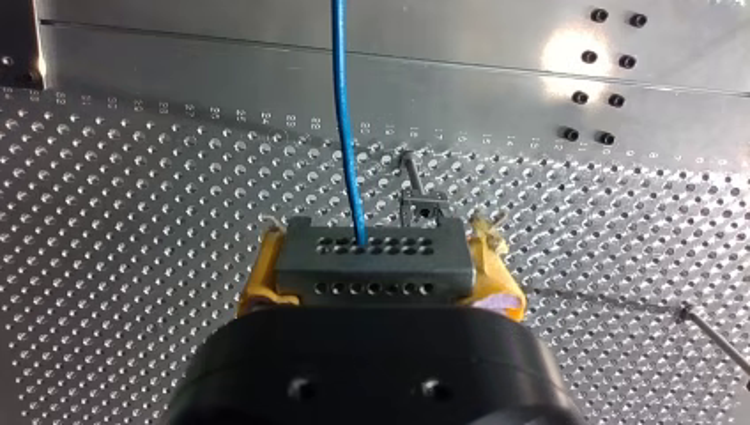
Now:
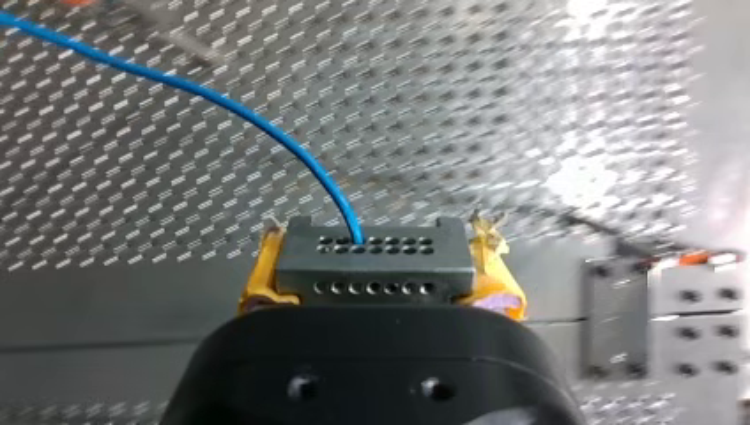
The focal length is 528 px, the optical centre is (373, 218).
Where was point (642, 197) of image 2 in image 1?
out of view
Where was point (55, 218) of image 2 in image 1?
out of view
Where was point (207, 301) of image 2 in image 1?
[405, 17]
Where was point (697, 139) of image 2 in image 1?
out of view
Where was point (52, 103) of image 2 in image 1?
out of view
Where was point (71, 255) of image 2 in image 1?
out of view
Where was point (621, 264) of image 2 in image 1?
out of view
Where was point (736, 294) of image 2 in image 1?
out of view
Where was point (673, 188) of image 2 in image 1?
out of view
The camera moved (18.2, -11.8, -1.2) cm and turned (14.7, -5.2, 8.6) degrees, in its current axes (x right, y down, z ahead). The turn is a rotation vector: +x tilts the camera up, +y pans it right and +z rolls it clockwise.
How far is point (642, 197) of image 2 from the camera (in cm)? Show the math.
In image 1: out of view, so can't triangulate
Depth ~ 41.1 cm
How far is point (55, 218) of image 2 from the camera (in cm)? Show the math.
In image 1: out of view, so can't triangulate
Depth ~ 42.9 cm
